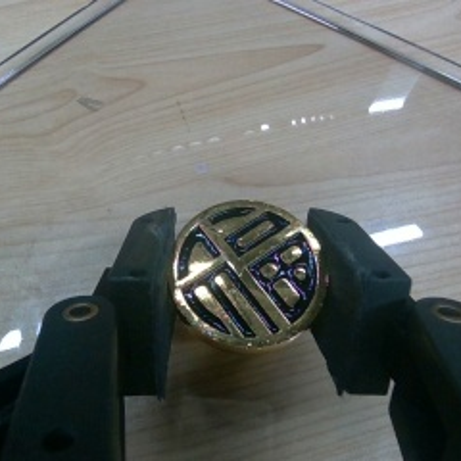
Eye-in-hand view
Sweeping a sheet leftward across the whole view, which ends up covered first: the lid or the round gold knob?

the round gold knob

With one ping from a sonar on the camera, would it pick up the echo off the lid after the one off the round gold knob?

yes

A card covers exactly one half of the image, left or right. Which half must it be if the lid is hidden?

left

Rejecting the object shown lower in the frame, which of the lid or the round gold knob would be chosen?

the lid

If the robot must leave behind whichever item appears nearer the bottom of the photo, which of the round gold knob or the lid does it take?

the lid

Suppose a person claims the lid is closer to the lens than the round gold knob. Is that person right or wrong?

wrong

